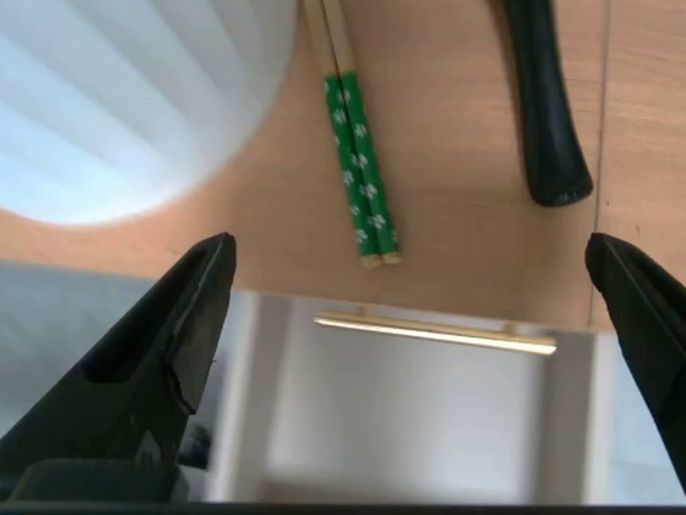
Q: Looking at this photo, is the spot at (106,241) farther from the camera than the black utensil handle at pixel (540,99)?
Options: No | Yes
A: Yes
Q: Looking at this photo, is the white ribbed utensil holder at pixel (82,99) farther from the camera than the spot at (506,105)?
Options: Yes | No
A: No
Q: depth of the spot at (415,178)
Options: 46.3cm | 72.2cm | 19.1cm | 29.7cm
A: 19.1cm
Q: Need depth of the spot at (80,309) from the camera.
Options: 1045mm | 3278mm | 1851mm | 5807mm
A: 1045mm
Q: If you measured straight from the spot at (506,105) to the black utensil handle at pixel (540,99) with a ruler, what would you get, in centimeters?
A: 1.7cm.
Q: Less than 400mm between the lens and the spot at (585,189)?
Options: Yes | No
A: Yes
